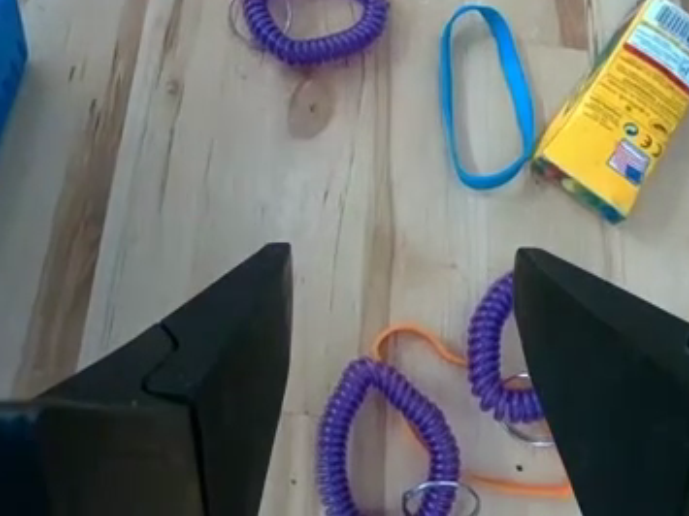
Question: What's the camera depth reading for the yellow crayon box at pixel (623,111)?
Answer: 23.3 cm

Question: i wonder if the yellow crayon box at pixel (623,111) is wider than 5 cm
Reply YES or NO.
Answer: NO

